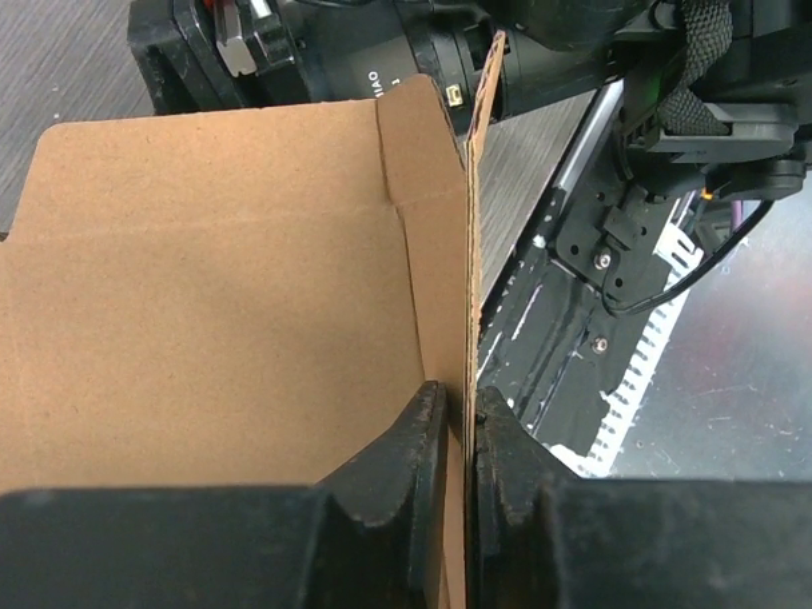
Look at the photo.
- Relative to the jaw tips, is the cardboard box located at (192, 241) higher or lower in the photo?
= higher
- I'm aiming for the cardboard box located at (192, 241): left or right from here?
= left
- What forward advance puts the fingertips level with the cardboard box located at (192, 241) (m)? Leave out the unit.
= 0.025
